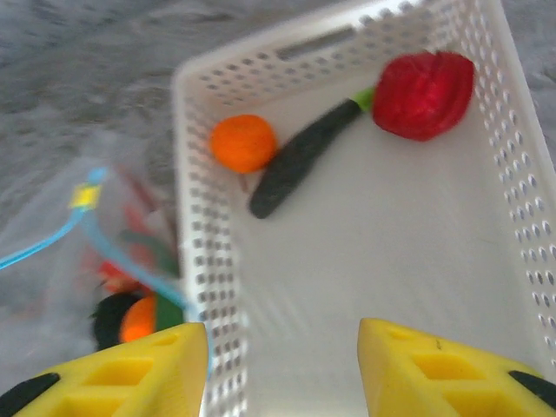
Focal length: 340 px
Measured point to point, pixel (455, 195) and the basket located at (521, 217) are 5.3 cm apart.
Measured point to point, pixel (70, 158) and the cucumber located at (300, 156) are 33.2 cm apart.
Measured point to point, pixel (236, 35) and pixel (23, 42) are 37.8 cm apart.
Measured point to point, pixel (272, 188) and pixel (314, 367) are 16.2 cm apart.
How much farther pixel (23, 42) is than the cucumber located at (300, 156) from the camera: 22.0 cm.
